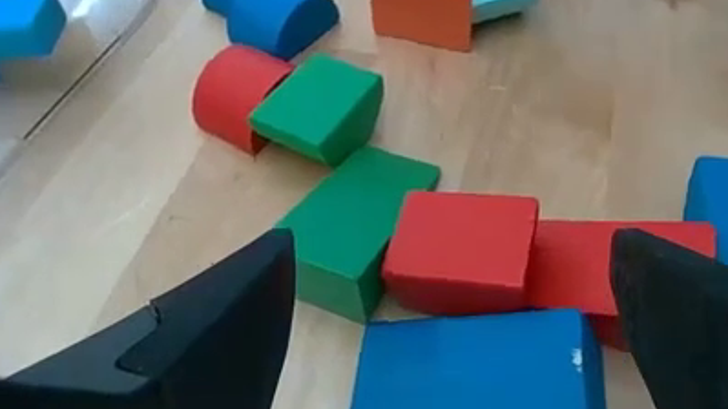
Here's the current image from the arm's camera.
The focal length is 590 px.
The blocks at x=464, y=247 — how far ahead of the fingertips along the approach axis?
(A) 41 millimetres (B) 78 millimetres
(A)

